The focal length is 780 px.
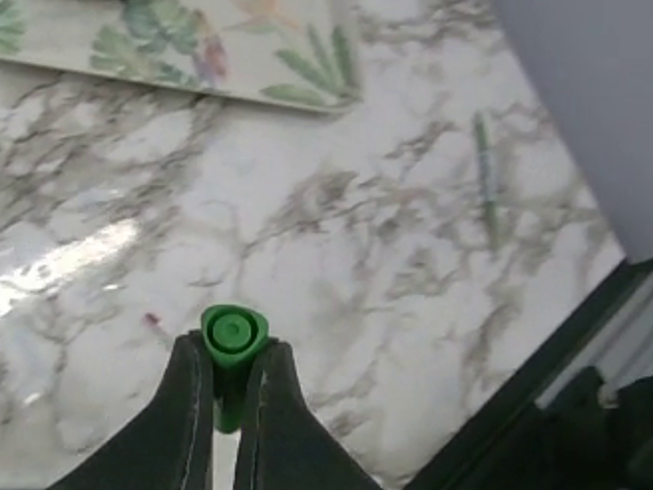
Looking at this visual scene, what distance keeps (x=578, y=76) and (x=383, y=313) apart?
1.318 ft

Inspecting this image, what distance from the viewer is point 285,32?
23.64 inches

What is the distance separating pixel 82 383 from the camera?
1.383ft

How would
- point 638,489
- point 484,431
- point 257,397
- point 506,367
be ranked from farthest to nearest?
point 506,367 > point 484,431 > point 638,489 > point 257,397

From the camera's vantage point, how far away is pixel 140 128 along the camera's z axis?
498 mm

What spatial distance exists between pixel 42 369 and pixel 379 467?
0.241 meters

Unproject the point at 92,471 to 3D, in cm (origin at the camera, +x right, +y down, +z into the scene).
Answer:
(-2.6, 2.5, 8.4)

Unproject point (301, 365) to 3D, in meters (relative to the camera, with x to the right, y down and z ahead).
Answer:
(-0.017, 0.080, 0.519)

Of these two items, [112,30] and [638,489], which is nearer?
[112,30]

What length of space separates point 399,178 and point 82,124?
0.267 metres

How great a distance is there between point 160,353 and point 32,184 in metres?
0.123

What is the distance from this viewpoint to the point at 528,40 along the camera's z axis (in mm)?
845

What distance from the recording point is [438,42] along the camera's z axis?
73.3 cm

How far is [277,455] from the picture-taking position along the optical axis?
88 millimetres

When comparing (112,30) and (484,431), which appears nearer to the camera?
(112,30)

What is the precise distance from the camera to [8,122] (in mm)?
441

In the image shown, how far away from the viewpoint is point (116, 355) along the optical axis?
1.439 feet

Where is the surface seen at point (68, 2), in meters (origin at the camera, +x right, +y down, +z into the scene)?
(-0.164, -0.153, 0.485)

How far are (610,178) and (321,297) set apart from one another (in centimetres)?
44.3

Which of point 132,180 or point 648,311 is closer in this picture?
point 132,180

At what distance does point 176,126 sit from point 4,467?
241mm

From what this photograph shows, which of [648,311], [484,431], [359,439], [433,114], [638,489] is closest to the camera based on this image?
[359,439]

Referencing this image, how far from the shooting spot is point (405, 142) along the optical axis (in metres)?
0.658
